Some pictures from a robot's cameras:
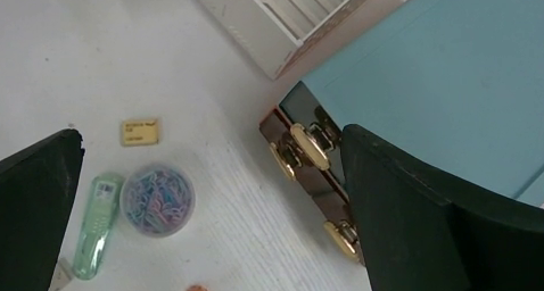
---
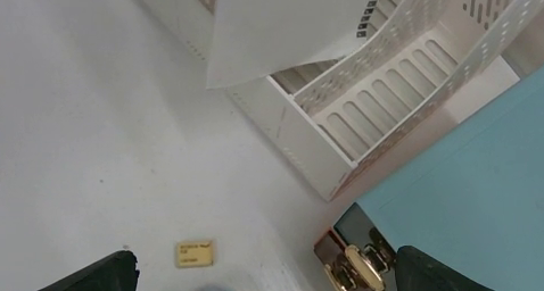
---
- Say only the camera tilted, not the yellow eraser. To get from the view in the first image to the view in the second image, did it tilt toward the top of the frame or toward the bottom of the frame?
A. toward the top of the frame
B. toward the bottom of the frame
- A
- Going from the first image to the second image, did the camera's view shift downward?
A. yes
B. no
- B
